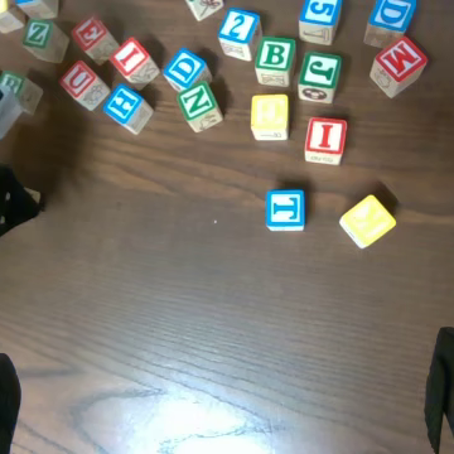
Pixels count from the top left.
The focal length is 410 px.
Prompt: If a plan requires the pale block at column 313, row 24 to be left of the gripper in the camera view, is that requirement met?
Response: No.

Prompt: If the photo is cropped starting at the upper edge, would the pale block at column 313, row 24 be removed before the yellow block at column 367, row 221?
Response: Yes.

